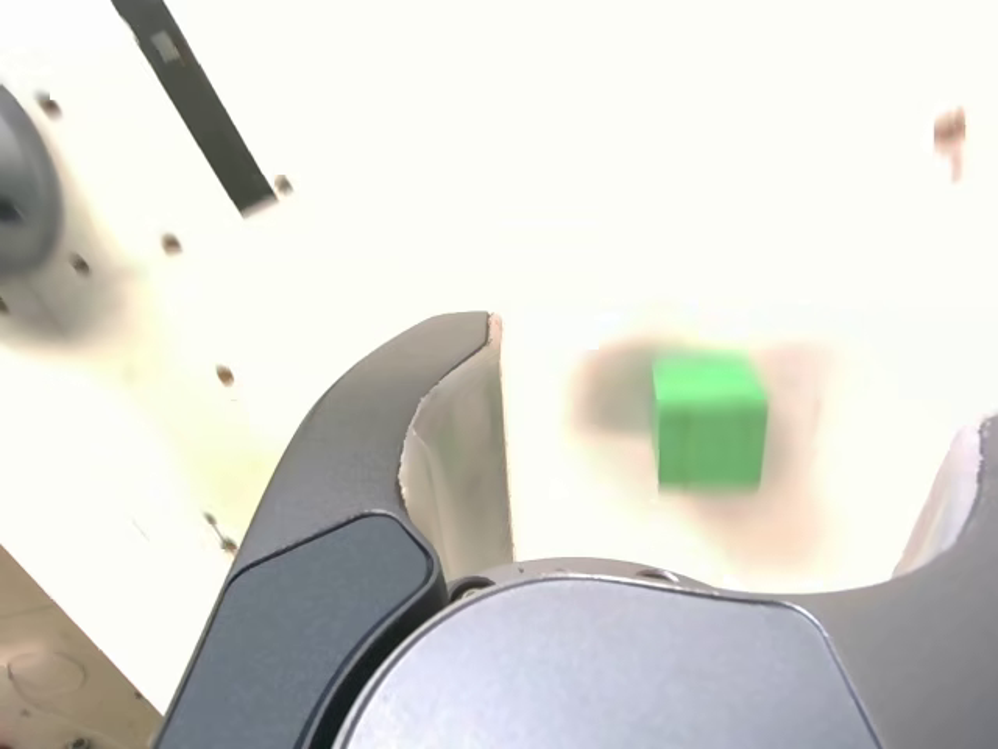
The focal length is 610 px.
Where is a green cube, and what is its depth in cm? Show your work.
Location: (711, 418)
Edge pixels: (709, 350), (709, 492)
Apparent size = 492 - 350 = 142 px
True size ≈ 6.0 cm
Depth = focal length * true size / apparent size = 610 * 6.0 / 142 = 25.8 cm
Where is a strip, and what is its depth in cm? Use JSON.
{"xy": [195, 102], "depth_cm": 24.5}
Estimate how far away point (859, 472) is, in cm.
27.6
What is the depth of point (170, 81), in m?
0.242
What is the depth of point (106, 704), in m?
1.714
